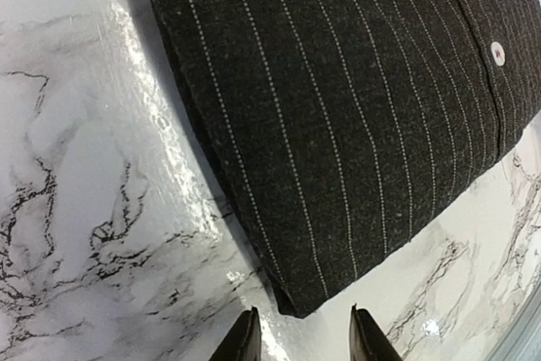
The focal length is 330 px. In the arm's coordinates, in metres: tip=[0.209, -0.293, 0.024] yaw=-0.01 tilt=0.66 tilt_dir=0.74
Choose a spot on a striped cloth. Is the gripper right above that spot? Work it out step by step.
Striped cloth: pixel (349, 99)
Where the gripper would land: (297, 318)
Offset right in the picture: about 0.007 m
Offset up in the picture: about 0.067 m
Picture right, in the arm's axes = (cos(yaw), sin(yaw)) = (cos(-0.01), sin(-0.01)) = (1.000, -0.010)
Picture up, in the arm's axes = (-sin(yaw), cos(yaw)) = (0.010, 1.000)
Move = offset right * picture right + offset up * picture up = 0.007 * (1.000, -0.010) + 0.067 * (0.010, 1.000) = (0.008, 0.067) m
Target = tip + move = (0.209, -0.293) + (0.008, 0.067) = (0.217, -0.226) m
Length of the move = sqrt(0.008^2 + 0.067^2) = 0.067 m
Lined up (within 0.02 m)? 0.067 >= 0.02, so no
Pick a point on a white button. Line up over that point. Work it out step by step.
White button: pixel (496, 49)
Where the gripper would land: (297, 318)
Offset right in the picture: about 0.094 m
Offset up in the picture: about 0.099 m
Picture right, in the arm's axes = (cos(yaw), sin(yaw)) = (cos(-0.01), sin(-0.01)) = (1.000, -0.010)
Picture up, in the arm's axes = (-sin(yaw), cos(yaw)) = (0.010, 1.000)
Move = offset right * picture right + offset up * picture up = 0.094 * (1.000, -0.010) + 0.099 * (0.010, 1.000) = (0.095, 0.098) m
Target = tip + move = (0.209, -0.293) + (0.095, 0.098) = (0.304, -0.195) m
Length of the move = sqrt(0.095^2 + 0.098^2) = 0.136 m
Lined up to begin with (within 0.02 m)? 0.136 >= 0.02, so no
